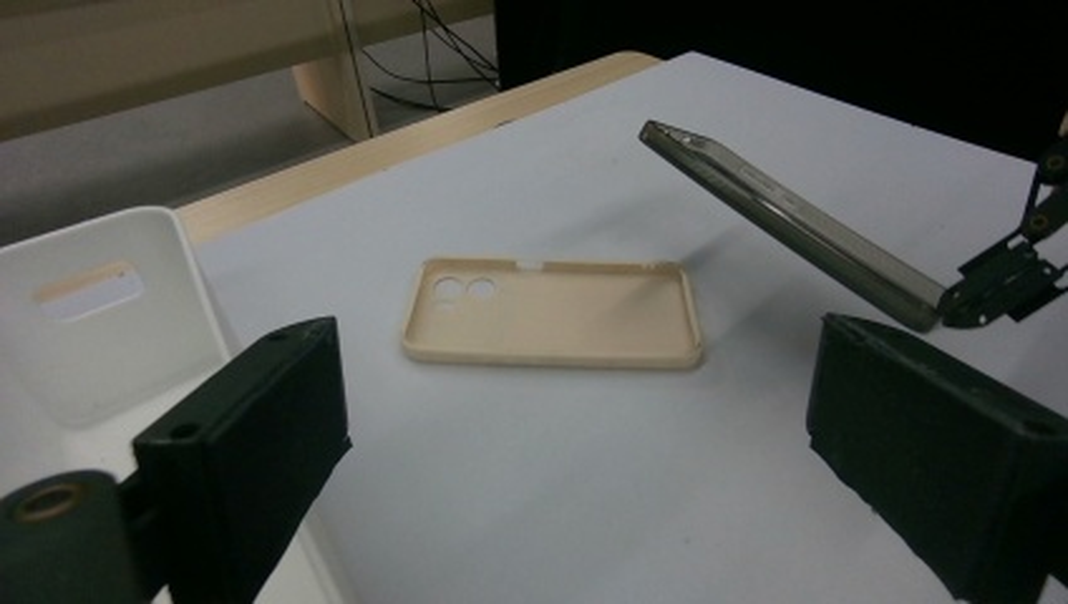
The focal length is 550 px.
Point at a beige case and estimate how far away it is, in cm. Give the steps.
Pixel: (550, 315)
Endpoints: (410, 310), (697, 317)
Size in pixels = √((697 − 410)² + (317 − 310)²) = 287 px
Physical size ≈ 17.1 cm
Depth = focal length × physical size / size in pixels = 550 × 17.1 / 287 = 32.8 cm
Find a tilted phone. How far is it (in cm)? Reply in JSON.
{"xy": [787, 227], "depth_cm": 23.9}
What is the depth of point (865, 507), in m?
0.241
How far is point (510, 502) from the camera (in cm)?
24.4
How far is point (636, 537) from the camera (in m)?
0.233
